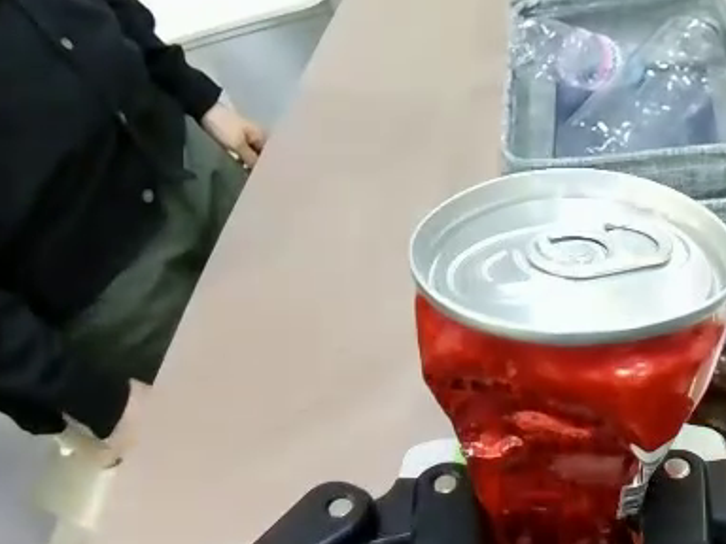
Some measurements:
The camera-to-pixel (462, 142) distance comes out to 0.674 m.
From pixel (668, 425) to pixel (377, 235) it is 0.544 m.
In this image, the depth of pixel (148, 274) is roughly 0.742 m.
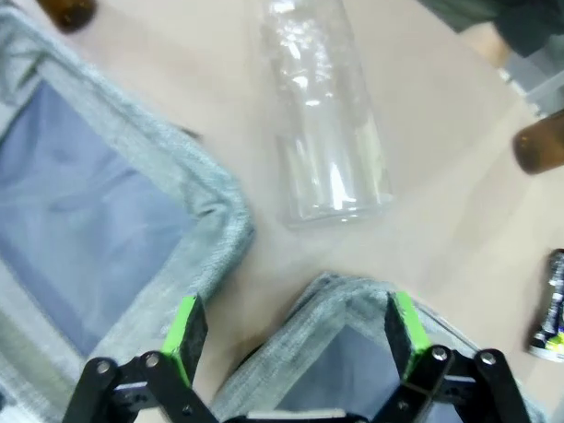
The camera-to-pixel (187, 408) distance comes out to 0.078 m.
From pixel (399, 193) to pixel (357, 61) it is 0.136 m.
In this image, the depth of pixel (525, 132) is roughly 0.294 m.
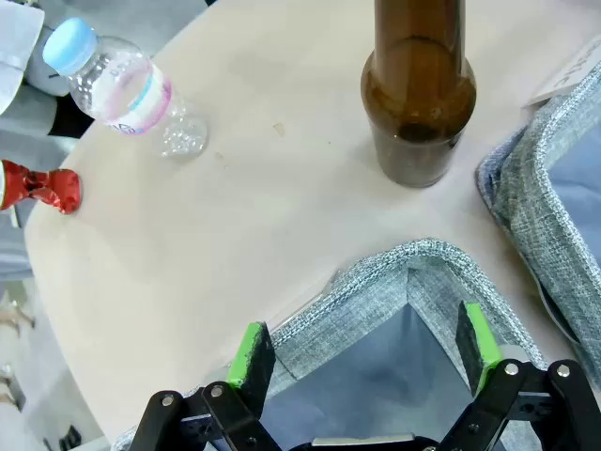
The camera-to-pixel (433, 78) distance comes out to 0.122 m.
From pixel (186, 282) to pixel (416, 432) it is 0.224 m.
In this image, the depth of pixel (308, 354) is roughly 0.236 m.
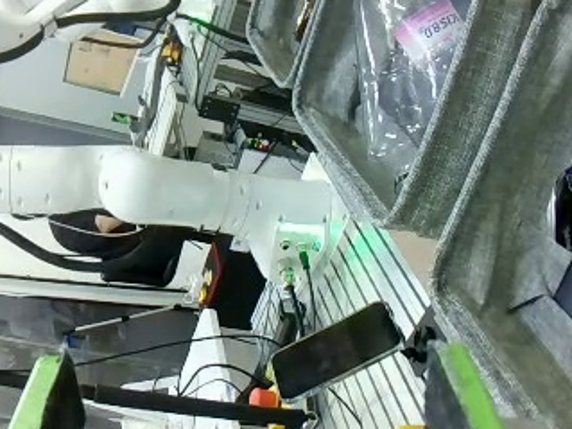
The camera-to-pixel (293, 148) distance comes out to 2.630 m.
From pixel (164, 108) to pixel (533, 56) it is 2.525 m.
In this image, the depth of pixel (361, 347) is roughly 0.755 m.
